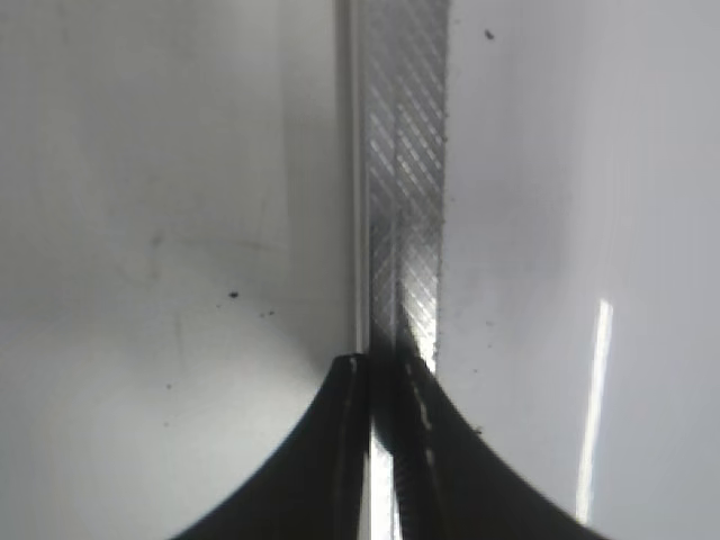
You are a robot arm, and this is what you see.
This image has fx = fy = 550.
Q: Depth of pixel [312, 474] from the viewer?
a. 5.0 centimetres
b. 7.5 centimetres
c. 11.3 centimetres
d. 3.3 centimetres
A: b
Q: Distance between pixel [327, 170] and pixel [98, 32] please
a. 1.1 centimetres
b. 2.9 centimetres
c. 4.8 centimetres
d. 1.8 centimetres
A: c
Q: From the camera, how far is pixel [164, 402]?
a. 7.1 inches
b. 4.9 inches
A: b
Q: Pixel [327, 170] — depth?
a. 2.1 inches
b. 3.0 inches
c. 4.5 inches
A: c
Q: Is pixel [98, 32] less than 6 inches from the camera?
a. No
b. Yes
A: b
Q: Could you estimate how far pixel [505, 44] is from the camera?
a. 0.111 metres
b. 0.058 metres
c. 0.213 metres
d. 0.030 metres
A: a
